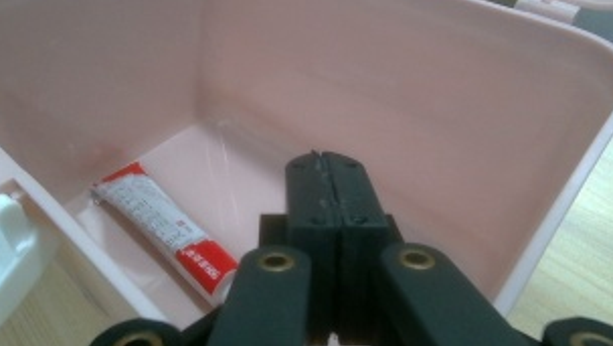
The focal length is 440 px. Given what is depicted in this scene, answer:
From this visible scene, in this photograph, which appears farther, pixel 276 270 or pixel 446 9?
pixel 446 9

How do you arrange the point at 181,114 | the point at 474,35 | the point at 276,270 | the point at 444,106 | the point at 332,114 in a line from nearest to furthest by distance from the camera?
the point at 276,270 < the point at 474,35 < the point at 444,106 < the point at 332,114 < the point at 181,114

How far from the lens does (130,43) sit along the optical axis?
0.24m

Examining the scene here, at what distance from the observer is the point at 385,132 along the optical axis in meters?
0.24

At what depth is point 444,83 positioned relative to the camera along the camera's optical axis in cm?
20.5

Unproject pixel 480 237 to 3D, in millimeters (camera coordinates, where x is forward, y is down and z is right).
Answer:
(229, 33, 88)

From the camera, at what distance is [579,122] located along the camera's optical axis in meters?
0.17

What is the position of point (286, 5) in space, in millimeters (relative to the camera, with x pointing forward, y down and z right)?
(240, -93, -11)

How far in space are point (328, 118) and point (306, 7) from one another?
6.4 centimetres

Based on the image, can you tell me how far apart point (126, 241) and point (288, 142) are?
11.6 cm

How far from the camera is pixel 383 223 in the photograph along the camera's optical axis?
0.08 meters

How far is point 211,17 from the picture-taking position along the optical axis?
0.27m

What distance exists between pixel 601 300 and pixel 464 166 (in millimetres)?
95

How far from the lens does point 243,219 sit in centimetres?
24.9

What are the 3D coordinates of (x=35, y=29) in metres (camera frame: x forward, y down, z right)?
(0.198, -0.068, -0.129)

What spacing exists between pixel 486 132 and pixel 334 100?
0.275 ft

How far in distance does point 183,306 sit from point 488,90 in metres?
0.17

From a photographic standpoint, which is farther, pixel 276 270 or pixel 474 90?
pixel 474 90

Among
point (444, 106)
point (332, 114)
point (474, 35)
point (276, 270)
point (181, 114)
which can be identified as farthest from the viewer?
point (181, 114)

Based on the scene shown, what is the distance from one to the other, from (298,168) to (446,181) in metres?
0.14

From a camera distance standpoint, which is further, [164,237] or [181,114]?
[181,114]

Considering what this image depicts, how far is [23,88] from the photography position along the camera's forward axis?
20.6 cm

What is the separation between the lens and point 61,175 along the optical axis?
0.798 ft
